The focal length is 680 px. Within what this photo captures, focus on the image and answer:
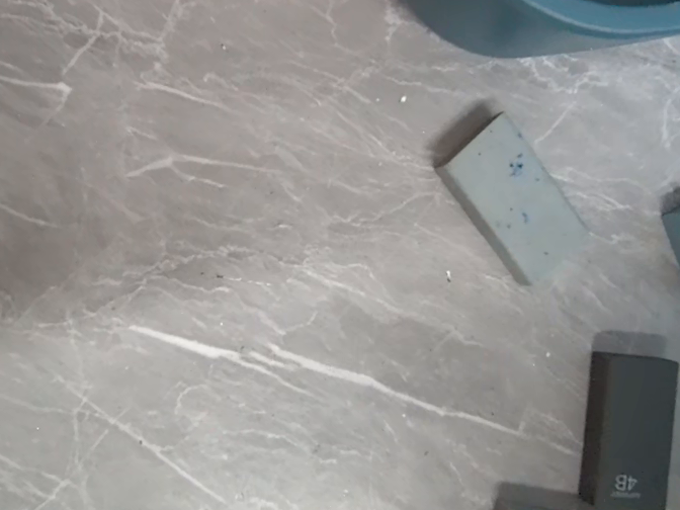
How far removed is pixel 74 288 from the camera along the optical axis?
18.9cm

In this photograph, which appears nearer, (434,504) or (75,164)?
(75,164)

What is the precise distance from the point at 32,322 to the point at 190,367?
0.05 metres

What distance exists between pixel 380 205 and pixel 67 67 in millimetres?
98

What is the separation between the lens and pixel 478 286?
21.6 cm

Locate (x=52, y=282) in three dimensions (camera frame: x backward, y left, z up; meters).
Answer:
(-0.188, 0.082, -0.007)

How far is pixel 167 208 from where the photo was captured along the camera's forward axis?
0.20 m

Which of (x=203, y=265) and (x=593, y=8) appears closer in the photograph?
(x=593, y=8)

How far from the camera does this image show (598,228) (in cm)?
22.5

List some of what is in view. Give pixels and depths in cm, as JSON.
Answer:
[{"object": "box", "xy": [663, 16], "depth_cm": 15.3}]

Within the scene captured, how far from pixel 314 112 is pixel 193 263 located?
0.06 m

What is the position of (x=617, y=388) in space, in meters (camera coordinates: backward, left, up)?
(-0.216, -0.085, -0.039)

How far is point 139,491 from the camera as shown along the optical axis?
0.19 m

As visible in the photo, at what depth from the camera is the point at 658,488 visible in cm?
21.8

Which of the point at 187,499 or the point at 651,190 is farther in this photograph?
the point at 651,190

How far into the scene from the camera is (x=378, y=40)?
0.684 feet

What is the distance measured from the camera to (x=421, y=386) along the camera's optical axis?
0.695 ft
